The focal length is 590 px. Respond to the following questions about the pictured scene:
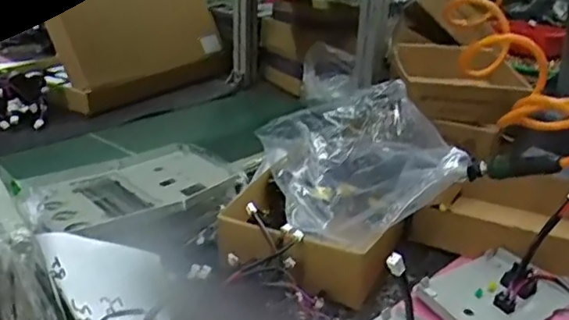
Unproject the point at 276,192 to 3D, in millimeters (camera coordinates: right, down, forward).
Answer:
(-10, 40, 733)

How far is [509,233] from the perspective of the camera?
0.651m

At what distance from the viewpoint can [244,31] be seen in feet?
3.962

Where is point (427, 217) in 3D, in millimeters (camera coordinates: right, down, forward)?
(168, 68, 696)

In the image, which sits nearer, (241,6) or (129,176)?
(129,176)

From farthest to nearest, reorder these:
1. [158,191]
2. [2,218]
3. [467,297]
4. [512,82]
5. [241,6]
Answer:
[241,6]
[512,82]
[158,191]
[467,297]
[2,218]

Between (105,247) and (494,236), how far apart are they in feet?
1.368

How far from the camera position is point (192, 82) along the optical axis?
1.287 meters

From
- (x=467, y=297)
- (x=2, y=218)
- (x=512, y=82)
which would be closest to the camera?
(x=2, y=218)

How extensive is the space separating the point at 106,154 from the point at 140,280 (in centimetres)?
42.0

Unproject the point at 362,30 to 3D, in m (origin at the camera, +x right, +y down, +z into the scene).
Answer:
(0.132, -0.221, 1.003)

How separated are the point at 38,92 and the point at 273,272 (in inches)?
27.36

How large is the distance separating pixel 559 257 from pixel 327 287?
26.4 centimetres

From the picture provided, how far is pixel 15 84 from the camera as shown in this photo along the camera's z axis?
1.049 meters

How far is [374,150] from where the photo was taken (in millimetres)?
719

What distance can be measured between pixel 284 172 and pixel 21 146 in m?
0.555

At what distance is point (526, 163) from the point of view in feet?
2.090

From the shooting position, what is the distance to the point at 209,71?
1297 mm

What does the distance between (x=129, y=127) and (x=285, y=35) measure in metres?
0.364

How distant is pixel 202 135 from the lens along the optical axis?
1.256 meters

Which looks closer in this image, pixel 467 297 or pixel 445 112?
pixel 467 297

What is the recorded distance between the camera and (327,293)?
611 mm
